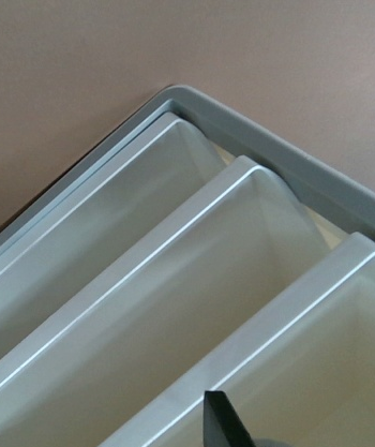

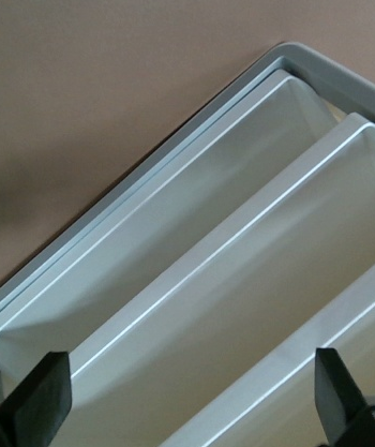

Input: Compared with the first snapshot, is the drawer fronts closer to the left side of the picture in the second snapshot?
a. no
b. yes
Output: a.
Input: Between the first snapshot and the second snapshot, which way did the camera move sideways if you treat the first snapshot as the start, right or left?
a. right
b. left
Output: b.
